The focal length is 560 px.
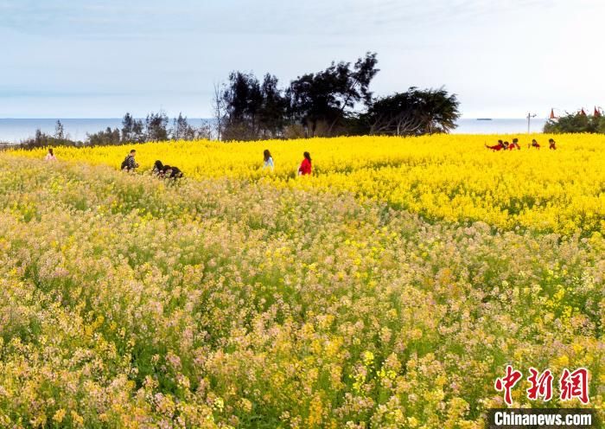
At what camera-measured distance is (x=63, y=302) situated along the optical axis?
20.6 feet

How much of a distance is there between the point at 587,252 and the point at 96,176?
40.1 feet

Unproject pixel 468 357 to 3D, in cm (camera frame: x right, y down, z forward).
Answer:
(139, 120, 470)

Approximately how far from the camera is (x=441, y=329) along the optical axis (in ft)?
17.1

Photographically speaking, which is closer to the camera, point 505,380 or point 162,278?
point 505,380

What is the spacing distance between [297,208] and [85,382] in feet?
27.6

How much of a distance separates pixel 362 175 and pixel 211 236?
10.8 m

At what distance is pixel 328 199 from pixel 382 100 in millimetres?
40495

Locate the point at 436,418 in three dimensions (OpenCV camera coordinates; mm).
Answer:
(850, 1296, 3580)

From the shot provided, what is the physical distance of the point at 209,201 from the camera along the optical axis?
1320cm

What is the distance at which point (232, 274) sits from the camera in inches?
281

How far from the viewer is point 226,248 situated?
26.5 ft

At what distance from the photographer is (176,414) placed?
455 centimetres

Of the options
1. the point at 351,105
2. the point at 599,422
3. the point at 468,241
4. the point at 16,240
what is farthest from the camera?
the point at 351,105

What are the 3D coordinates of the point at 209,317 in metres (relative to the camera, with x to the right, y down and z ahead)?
(-1.04, 1.15, 6.27)

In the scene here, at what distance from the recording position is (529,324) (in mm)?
5816

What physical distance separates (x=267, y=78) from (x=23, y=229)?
5468 cm

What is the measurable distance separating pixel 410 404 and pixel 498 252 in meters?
5.42

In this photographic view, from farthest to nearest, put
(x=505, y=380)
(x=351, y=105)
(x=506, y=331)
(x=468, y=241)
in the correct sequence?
1. (x=351, y=105)
2. (x=468, y=241)
3. (x=506, y=331)
4. (x=505, y=380)

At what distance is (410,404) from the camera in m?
3.91

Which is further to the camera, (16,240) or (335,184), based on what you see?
(335,184)

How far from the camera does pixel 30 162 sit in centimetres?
1845

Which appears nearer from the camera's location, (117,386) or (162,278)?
(117,386)
